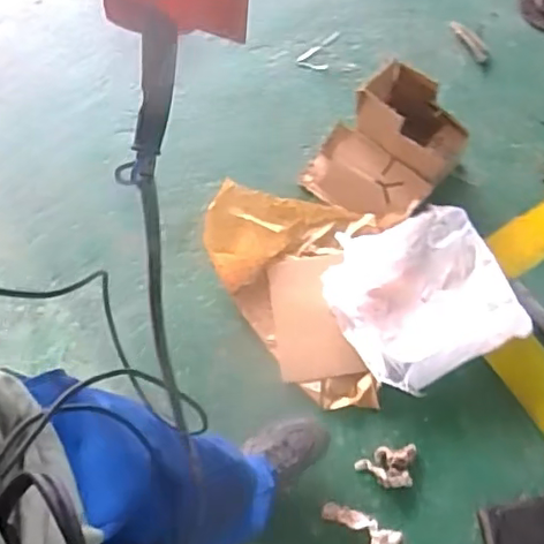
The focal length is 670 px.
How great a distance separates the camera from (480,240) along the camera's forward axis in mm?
1366

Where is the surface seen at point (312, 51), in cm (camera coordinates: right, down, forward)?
(10.3, -55.0, 165.4)

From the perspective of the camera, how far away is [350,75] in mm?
1613

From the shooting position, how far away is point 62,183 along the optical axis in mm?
1594

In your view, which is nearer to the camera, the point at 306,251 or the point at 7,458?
the point at 7,458

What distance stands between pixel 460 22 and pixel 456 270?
70.7 centimetres

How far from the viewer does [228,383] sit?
1.349 m

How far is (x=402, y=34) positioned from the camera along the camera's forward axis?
165.4cm

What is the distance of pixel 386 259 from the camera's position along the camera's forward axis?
4.476ft

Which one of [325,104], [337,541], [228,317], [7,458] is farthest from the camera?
[325,104]

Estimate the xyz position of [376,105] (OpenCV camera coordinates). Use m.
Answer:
(0.224, -0.357, 1.416)

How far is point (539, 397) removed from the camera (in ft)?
4.134

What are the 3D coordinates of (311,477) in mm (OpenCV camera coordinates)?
(76, 389, 1261)

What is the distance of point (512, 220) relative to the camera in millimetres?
1438

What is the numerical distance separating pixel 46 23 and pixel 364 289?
3.601 ft

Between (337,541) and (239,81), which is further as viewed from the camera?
(239,81)

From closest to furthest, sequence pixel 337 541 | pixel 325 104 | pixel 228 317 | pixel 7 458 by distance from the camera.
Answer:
pixel 7 458
pixel 337 541
pixel 228 317
pixel 325 104

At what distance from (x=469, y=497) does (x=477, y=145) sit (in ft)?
2.516

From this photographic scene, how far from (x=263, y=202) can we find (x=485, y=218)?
488 mm

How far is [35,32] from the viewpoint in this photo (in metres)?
1.739

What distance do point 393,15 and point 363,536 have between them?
1.241 metres

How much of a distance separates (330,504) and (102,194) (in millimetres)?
834

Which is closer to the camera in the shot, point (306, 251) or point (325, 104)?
point (306, 251)
